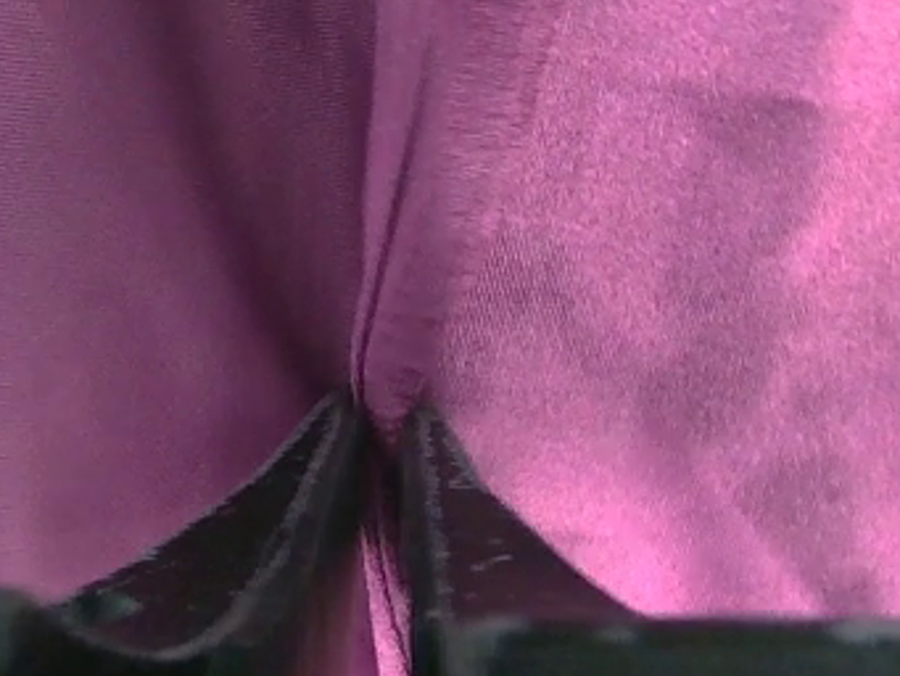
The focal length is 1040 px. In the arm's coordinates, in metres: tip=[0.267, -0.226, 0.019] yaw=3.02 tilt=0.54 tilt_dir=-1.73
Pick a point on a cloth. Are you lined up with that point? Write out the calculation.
Cloth: at (692, 135)
Spot straight below the gripper: (382, 422)
Gap right in the image ~ 0.041 m
Gap up in the image ~ 0.041 m
Image right, in the arm's axes = (cos(yaw), sin(yaw)) = (cos(3.02), sin(3.02)) = (-0.993, 0.121)
Image up, in the arm's axes = (-sin(yaw), cos(yaw)) = (-0.121, -0.993)
Move = gap right * image right + gap up * image up = 0.041 * (-0.993, 0.121) + 0.041 * (-0.121, -0.993) = (-0.046, -0.036) m
Goal = tip + move = (0.267, -0.226) + (-0.046, -0.036) = (0.221, -0.262) m
Length of the move = sqrt((-0.046)**2 + (-0.036)**2) = 0.058 m
Lined up (within 0.02 m)? 0.058 >= 0.02, so no
